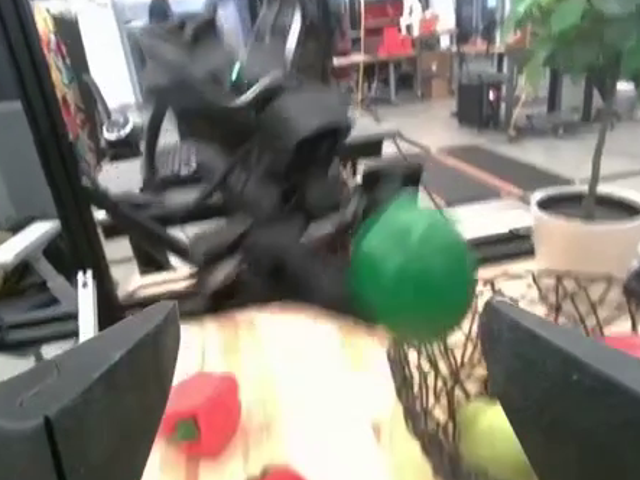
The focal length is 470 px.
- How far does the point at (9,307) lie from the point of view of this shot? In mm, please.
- 1361 millimetres
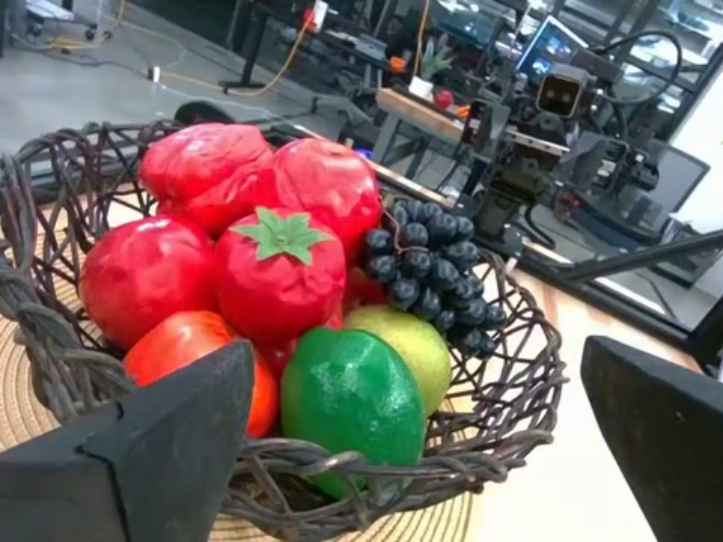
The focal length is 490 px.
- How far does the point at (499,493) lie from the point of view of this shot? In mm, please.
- 321 millimetres
